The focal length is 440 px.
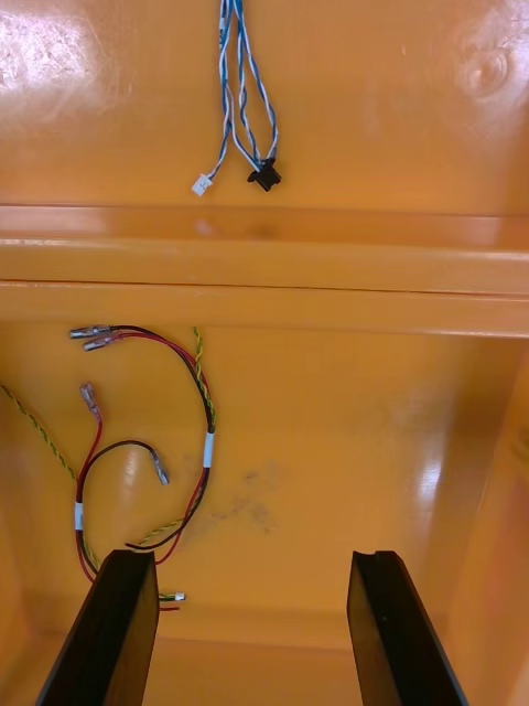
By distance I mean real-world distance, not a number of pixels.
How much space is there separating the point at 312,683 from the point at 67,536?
0.195 meters

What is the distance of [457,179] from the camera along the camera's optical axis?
189mm

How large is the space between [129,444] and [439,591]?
0.226 metres

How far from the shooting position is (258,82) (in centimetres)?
17.6

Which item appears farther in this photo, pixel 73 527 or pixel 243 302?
pixel 73 527

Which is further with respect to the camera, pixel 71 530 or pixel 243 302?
pixel 71 530

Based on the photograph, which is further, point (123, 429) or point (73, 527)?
point (73, 527)

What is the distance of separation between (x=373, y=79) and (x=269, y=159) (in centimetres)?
5.1

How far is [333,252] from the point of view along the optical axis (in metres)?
0.141

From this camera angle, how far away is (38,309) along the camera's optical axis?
153 mm

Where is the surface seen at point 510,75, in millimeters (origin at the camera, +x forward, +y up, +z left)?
(173, 111, -103)

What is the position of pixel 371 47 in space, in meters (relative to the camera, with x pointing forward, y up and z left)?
(0.171, 0.121, -0.046)

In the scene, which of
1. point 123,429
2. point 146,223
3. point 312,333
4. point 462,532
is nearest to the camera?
point 146,223

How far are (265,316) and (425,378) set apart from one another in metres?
0.118

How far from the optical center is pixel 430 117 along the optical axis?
18.0cm

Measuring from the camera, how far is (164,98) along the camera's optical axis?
0.181 meters

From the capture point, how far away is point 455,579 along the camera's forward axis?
0.282m

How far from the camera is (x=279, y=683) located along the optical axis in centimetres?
29.6

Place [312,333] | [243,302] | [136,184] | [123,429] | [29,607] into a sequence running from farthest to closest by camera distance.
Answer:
[29,607], [123,429], [312,333], [136,184], [243,302]

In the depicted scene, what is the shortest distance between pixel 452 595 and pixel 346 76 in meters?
0.311

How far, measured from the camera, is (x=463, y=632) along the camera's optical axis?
0.898 feet

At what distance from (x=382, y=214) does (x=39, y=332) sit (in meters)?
0.180

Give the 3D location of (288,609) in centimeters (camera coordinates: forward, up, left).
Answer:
(30.0, -17.8, -2.3)
